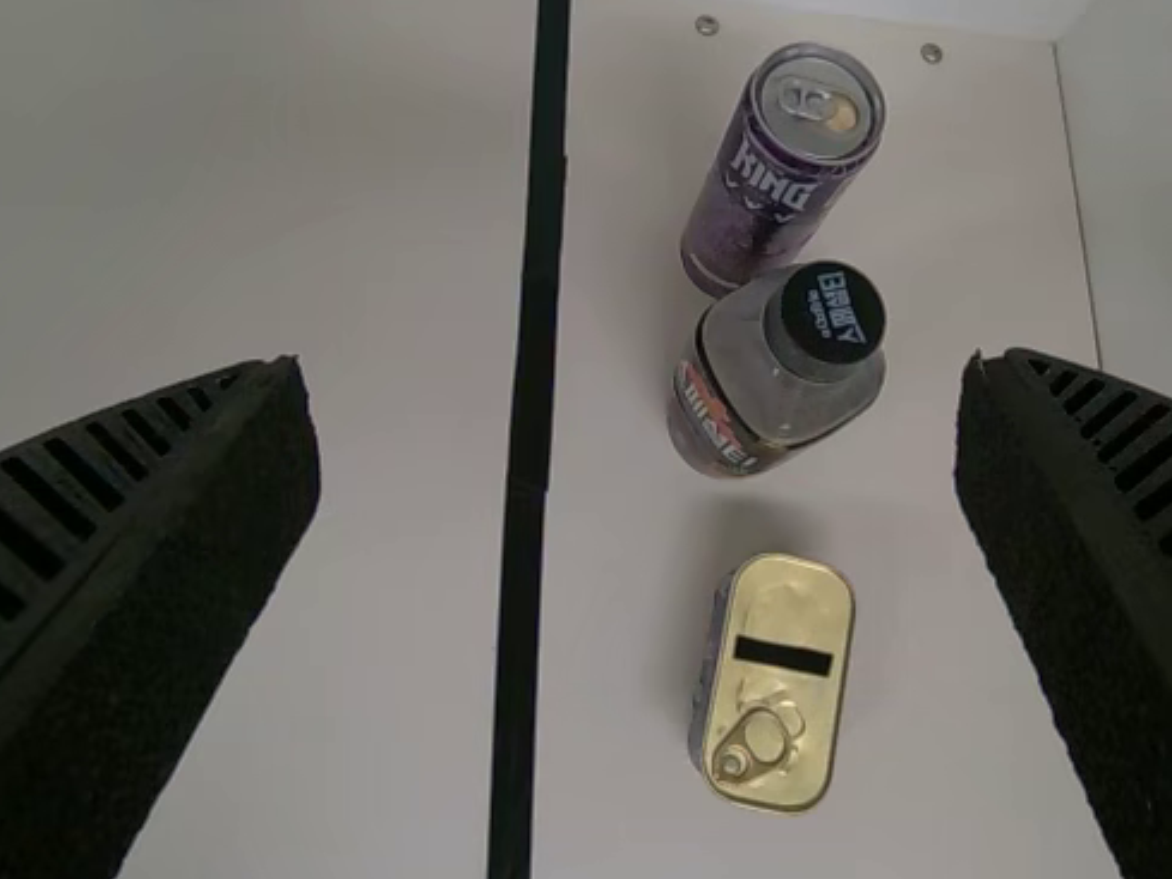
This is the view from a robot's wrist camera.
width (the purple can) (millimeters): 54
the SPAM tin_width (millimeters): 60
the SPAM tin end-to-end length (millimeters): 100
